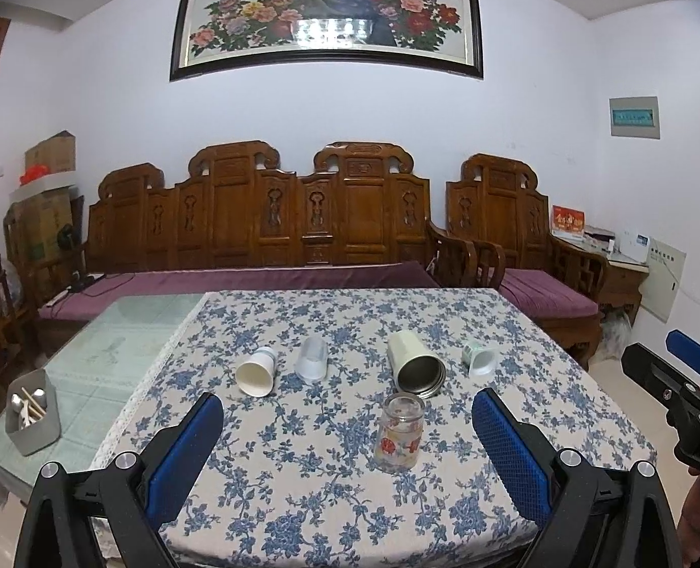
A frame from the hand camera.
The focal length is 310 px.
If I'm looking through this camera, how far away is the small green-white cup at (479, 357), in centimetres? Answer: 57.3 centimetres
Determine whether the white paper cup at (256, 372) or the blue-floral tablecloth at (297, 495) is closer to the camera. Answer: The blue-floral tablecloth
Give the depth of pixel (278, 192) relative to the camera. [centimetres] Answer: 157.1 centimetres
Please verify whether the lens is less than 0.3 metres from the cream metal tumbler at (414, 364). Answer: No
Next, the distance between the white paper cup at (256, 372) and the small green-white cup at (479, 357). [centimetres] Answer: 42.6 centimetres
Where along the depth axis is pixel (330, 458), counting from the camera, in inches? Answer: 15.6 inches
